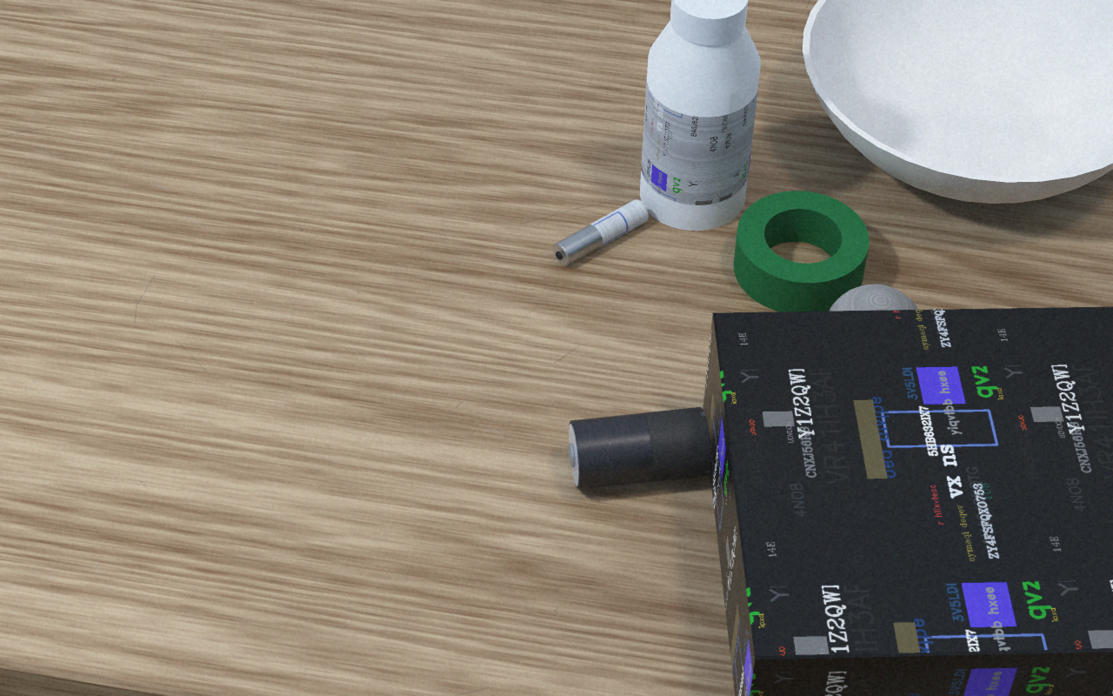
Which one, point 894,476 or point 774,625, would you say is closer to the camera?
point 774,625

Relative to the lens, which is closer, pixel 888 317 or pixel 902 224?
pixel 888 317

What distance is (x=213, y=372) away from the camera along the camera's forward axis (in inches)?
31.49

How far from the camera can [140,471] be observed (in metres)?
0.77

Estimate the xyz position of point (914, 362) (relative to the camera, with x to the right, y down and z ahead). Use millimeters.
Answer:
(130, 5, 734)

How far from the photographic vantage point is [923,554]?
0.68 metres

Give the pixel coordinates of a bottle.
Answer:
(699,115)

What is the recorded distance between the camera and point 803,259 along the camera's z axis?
84.8cm

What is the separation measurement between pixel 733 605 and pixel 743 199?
0.23 meters

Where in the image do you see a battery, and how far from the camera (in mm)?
(600, 232), 844 mm

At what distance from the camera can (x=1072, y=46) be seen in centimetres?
91.3

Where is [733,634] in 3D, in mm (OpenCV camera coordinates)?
(61, 99, 703)

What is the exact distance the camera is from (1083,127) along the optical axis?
894 millimetres

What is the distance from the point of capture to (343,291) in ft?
2.73

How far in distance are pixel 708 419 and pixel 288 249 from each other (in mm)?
199

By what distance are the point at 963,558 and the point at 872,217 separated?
229 millimetres

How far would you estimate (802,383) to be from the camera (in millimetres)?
726

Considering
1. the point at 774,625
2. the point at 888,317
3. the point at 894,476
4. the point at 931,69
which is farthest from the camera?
the point at 931,69

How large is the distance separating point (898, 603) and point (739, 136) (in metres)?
0.24
